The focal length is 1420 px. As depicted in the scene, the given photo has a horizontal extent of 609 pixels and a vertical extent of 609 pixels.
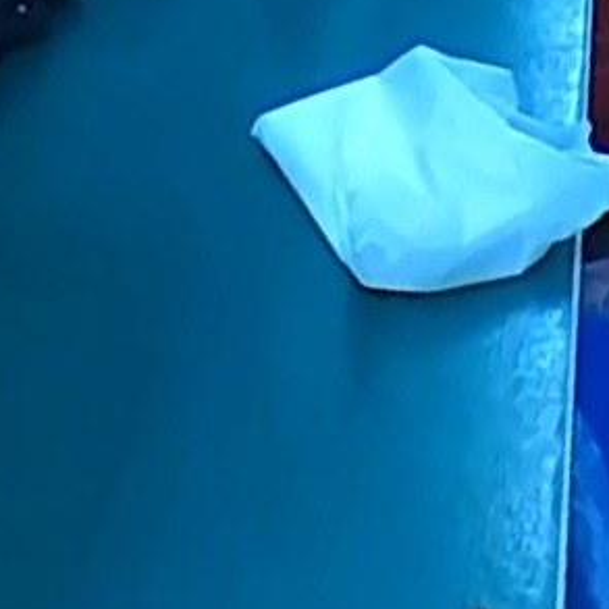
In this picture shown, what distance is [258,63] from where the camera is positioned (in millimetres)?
1035

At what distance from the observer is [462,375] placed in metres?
0.637

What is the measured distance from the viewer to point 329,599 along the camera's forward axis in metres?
0.542

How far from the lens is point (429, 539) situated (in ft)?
1.820

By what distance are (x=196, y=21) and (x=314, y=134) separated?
32.3 centimetres

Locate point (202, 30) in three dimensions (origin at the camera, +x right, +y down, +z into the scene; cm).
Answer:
(-7.5, -20.2, 103.9)

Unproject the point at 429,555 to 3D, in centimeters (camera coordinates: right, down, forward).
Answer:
(4.7, 9.5, 54.8)

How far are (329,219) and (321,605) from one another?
234 millimetres

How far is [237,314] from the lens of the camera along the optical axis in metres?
0.703

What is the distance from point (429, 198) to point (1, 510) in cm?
24.0

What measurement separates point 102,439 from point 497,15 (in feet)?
1.530

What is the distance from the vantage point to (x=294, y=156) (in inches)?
29.78

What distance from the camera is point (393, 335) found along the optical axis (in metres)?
0.663

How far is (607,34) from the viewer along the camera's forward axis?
5.368 feet

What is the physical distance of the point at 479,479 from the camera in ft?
1.891

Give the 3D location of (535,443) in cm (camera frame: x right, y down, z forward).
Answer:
(9.2, 5.5, 57.8)

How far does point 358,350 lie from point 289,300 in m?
0.054
